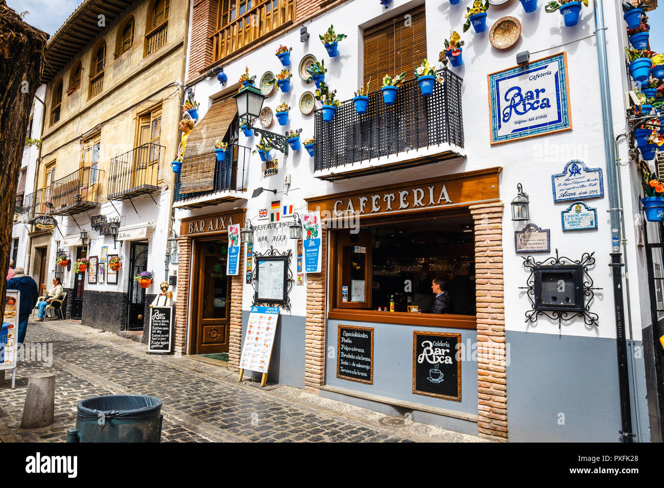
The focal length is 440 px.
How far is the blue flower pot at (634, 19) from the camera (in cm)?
538.3
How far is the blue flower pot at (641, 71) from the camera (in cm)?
510.2
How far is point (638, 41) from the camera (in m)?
5.367
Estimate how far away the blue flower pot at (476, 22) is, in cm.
596.5
